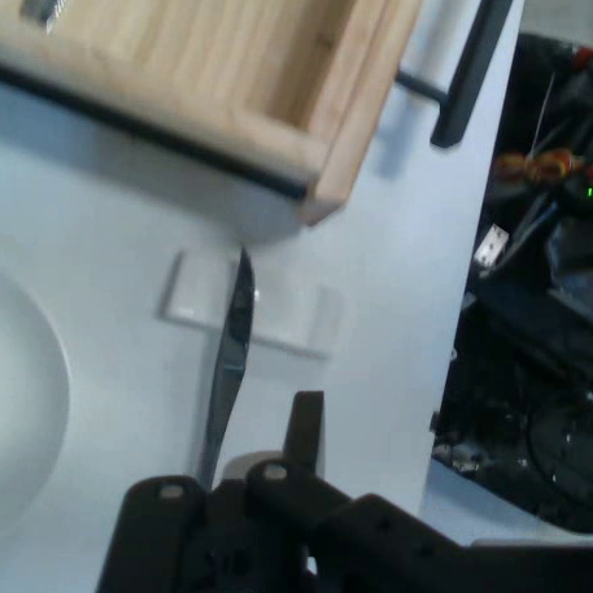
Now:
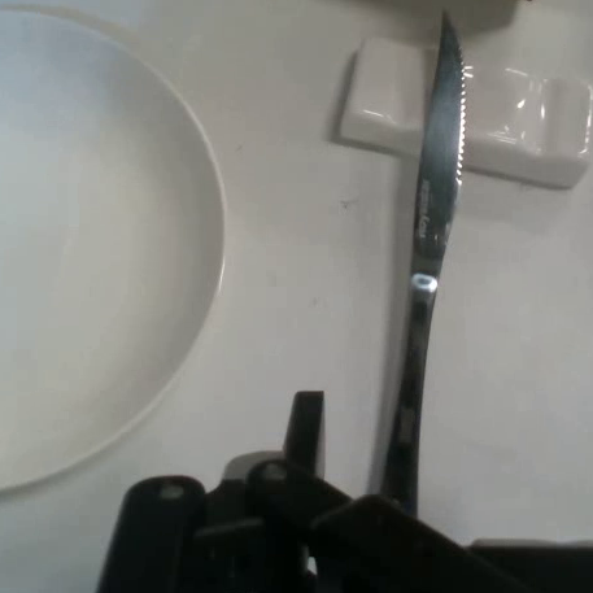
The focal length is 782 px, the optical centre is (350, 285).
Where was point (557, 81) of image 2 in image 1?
[322, 287]
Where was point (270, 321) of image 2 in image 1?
[104, 453]
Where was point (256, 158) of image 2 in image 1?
[101, 330]
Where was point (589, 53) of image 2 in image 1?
[352, 257]
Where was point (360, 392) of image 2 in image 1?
hidden
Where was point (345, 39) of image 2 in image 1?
[175, 238]
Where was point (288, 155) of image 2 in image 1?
[125, 328]
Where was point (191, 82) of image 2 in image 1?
[53, 269]
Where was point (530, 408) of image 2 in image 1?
hidden
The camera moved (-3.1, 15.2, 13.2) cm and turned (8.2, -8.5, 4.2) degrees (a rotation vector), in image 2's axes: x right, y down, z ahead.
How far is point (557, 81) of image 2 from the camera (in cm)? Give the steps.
In image 1: (322, 287)
Lens distortion: small
With the camera's turn undone = (322, 287) rotated by (-8.2, 8.5, -4.2) degrees = (443, 398)
Parallax in y = 398 − 81 = 317 px
Pixels from centre = 398 − 285 = 113 px
Depth = (focal length × move down − pixels from centre × move ahead) ÷ parallax = (782 × 15.2 − 113 × 13.2) ÷ 317 = (11886.4 − 1491.6) ÷ 317 = 10394.8 ÷ 317 = 32.8 cm
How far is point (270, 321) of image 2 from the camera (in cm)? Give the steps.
In image 1: (104, 453)
Lens distortion: small
With the camera's turn undone = (104, 453) rotated by (-8.2, 8.5, -4.2) degrees = (236, 581)
Parallax in y = 581 − 321 = 260 px
Pixels from centre = 581 − 285 = 296 px
Depth = (focal length × move down − pixels from centre × move ahead) ÷ parallax = (782 × 15.2 − 296 × 13.2) ÷ 260 = (11886.4 − 3907.2) ÷ 260 = 7979.2 ÷ 260 = 30.7 cm
